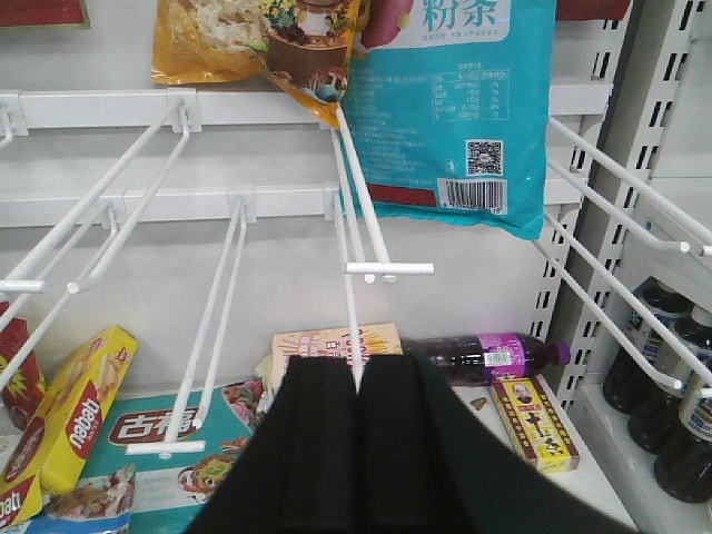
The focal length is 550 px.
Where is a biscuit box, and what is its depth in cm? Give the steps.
Pixel: (540, 438)
Opposite edges: (510, 379), (556, 470)
Size in the image = sqrt((556 - 510)**2 + (470 - 379)**2) = 102 px
Actual size ~ 11.9 cm
Distance = focal length * actual size / size in the image = 550 * 11.9 / 102 = 64.2 cm
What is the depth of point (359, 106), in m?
0.452
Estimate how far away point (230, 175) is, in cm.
55.0
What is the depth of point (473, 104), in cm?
41.5
